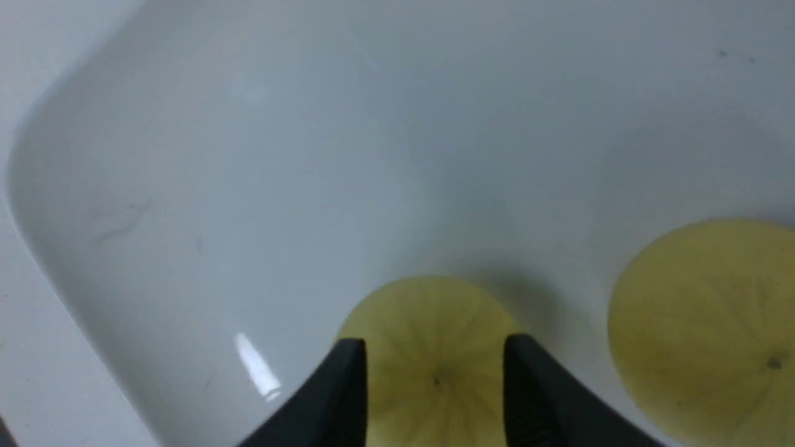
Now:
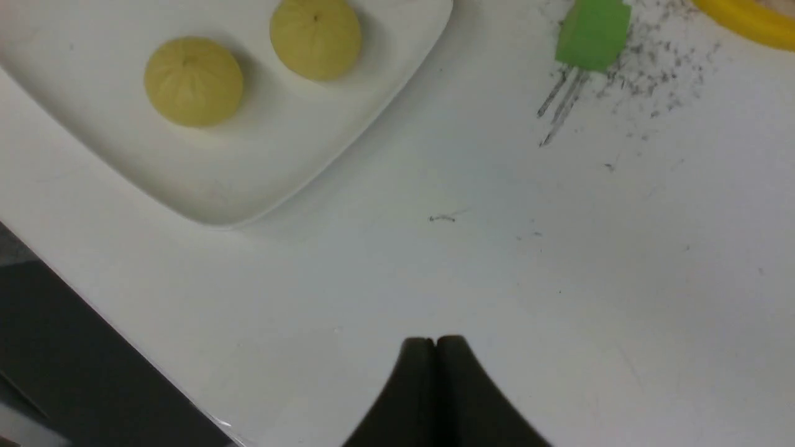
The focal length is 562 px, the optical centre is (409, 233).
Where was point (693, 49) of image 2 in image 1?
out of view
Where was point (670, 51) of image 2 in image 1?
out of view
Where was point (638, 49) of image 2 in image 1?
out of view
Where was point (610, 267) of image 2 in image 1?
out of view
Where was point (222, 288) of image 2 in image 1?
out of view
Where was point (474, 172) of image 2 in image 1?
out of view
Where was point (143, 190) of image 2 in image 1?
out of view
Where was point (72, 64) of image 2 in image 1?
[206, 293]
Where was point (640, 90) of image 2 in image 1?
out of view
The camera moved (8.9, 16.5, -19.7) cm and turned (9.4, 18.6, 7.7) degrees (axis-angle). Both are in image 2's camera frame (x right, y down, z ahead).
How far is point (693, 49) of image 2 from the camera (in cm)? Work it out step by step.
In image 1: out of view, so can't triangulate
Depth ≈ 40.8 cm
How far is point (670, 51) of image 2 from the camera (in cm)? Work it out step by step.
In image 1: out of view, so can't triangulate
Depth ≈ 40.5 cm
